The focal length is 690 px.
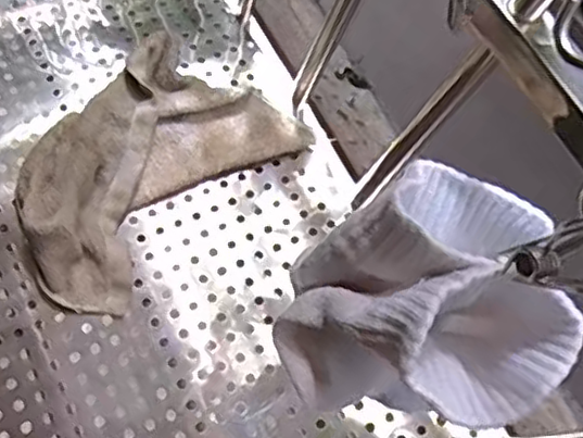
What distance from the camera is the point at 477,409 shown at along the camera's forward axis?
0.927 ft

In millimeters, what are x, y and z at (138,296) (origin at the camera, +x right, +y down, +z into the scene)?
(-131, 66, 577)

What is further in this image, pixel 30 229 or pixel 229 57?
pixel 229 57

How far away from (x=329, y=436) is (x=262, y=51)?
367 millimetres

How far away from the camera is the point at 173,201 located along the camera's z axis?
614mm

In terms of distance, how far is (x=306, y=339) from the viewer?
0.33 metres

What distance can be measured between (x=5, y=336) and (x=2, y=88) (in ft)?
0.77

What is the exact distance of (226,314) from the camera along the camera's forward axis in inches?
23.52

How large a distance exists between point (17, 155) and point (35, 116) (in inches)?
1.68

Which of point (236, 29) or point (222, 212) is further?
point (236, 29)

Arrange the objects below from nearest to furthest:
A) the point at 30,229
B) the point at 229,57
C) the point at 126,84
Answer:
the point at 30,229 → the point at 126,84 → the point at 229,57

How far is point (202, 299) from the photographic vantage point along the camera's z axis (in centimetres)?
59.5

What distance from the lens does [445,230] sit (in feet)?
1.05

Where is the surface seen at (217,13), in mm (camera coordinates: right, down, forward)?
(-77, -214, 703)

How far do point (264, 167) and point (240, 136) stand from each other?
0.120 feet

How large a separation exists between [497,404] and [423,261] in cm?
5.8

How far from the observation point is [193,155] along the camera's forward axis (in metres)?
0.62

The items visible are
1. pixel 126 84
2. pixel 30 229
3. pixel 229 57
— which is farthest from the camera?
pixel 229 57

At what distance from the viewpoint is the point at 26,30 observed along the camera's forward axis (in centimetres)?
65.2

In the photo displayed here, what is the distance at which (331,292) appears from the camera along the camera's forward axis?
31.0 centimetres

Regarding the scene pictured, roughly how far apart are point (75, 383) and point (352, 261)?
0.33m

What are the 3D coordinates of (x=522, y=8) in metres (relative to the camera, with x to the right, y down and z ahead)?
(0.123, -0.116, 0.402)

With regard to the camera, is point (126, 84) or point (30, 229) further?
point (126, 84)
